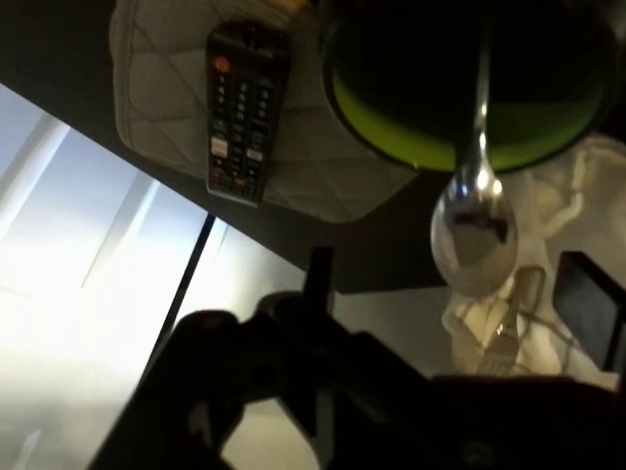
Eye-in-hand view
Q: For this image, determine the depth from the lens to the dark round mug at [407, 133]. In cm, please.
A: About 18.8 centimetres
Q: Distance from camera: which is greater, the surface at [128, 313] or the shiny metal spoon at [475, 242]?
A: The surface at [128, 313]
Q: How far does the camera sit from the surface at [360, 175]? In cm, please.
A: About 39.3 centimetres
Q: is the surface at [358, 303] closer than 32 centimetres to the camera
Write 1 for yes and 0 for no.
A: 0
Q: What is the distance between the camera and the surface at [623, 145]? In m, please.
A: About 0.299 metres
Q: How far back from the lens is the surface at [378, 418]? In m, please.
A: About 0.081 metres
